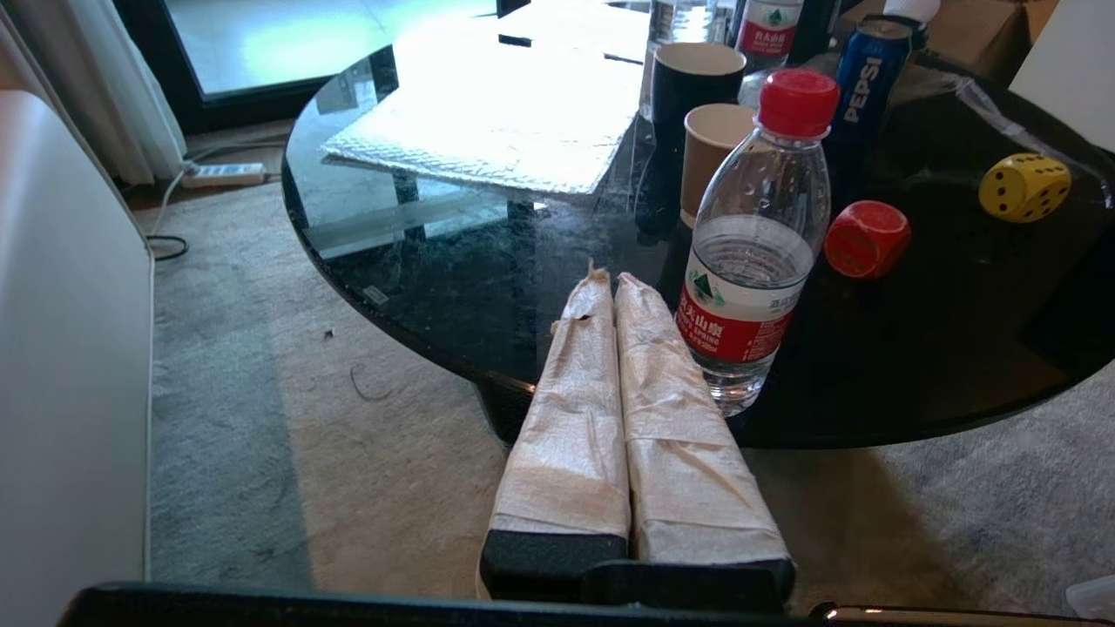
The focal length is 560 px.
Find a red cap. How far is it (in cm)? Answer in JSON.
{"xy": [799, 97], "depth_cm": 23.4}
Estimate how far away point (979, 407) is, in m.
0.383
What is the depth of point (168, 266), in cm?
112.4
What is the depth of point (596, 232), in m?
0.512
